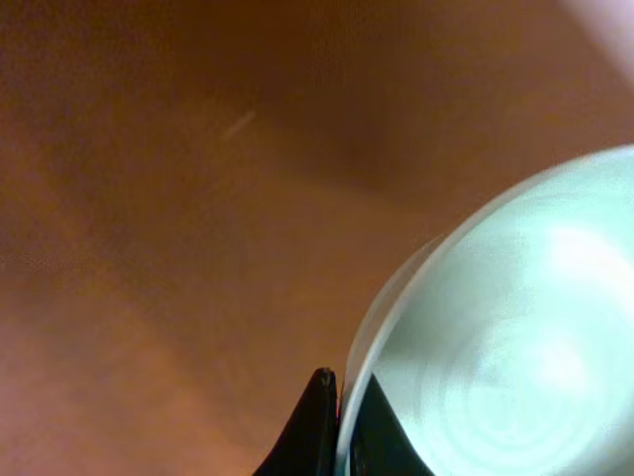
Can you tell how far point [358, 261] is from the camera, in m? 0.259 meters
How far away does point [601, 42] sit from the point where this was shot, in m? 0.345 meters
What depth does the camera see point [455, 124] at, in m? 0.298 meters
Report the depth value at point [226, 273]. Measure in m. 0.246 meters
